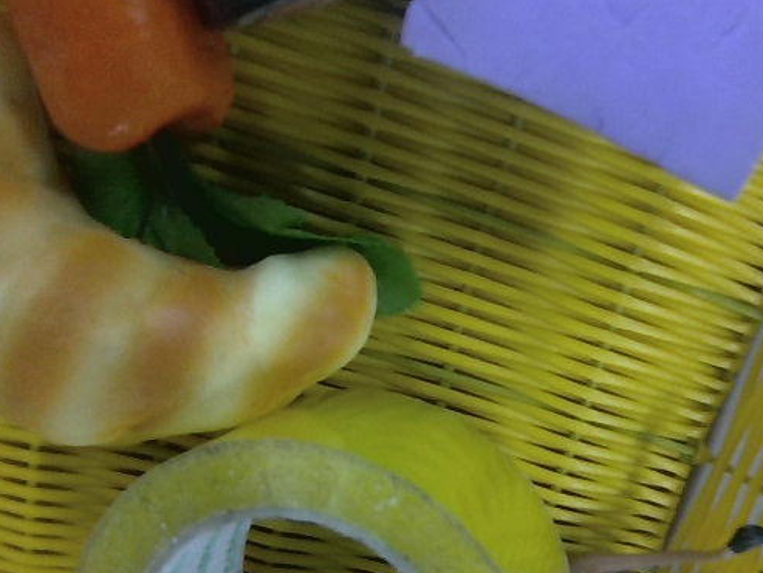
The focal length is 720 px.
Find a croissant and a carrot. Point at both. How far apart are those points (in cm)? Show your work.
Croissant: at (116, 339), depth: about 15.0 cm
Carrot: at (127, 64), depth: about 13.9 cm
Difference in the image plane: about 5.4 cm
Depth difference = 15.0 - 13.9 = 1.1 cm
Distance = sqrt(difference in the image plane^2 + depth difference^2) = sqrt(5.4^2 + 1.1^2) = 5.5 cm
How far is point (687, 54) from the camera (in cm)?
11.5
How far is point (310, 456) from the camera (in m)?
0.147
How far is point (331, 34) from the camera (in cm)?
16.9
